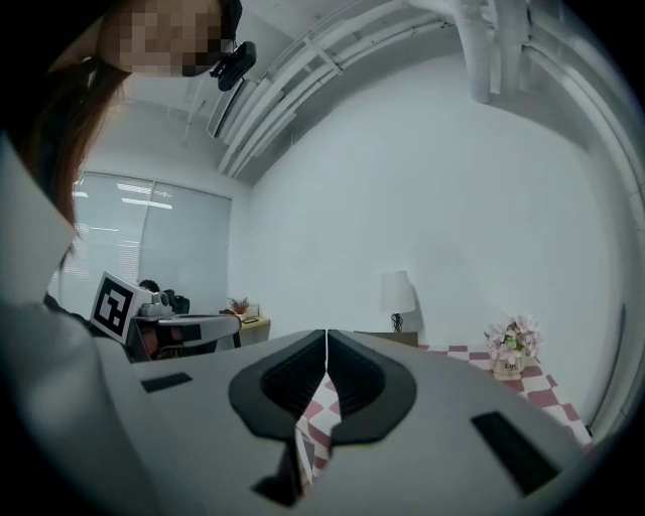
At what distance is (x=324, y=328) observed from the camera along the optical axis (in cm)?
103.6

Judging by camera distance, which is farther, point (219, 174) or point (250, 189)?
point (250, 189)

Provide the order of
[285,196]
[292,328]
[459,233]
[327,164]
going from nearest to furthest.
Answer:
[459,233], [327,164], [292,328], [285,196]

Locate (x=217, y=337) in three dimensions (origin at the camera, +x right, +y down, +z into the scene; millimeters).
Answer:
(-132, 100, 151)

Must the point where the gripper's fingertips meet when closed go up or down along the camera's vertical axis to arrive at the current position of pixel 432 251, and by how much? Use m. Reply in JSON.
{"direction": "up", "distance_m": 0.071}

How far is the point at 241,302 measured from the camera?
4.905ft

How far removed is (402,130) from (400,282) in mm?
913

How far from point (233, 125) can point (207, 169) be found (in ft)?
2.70

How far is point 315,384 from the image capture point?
0.08 m

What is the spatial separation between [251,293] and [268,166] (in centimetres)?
175.8

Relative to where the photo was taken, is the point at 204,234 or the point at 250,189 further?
the point at 250,189

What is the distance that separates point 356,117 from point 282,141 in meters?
1.17

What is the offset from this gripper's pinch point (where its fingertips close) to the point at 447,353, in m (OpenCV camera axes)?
(0.531, 0.365, 0.370)

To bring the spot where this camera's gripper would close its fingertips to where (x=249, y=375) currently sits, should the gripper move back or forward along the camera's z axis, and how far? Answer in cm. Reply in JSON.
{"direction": "back", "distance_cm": 5.9}

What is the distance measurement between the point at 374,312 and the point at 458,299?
43.1cm

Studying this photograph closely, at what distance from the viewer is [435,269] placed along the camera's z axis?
0.62 metres

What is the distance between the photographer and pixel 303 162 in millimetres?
1341

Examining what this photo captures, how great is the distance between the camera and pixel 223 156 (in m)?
1.87

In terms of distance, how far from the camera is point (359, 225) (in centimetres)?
91.1

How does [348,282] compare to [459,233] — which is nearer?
[459,233]

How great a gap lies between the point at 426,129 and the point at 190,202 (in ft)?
8.15

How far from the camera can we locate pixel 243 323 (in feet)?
4.52

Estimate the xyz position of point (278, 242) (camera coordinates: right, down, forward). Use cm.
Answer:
(-46.6, -12.9, 149.4)

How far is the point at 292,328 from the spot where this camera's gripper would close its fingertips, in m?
1.34

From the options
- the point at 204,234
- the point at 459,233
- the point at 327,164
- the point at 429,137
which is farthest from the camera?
the point at 204,234

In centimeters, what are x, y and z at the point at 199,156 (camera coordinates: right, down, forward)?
(-180.5, -141.5, 158.4)

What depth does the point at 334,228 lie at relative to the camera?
1.04 metres
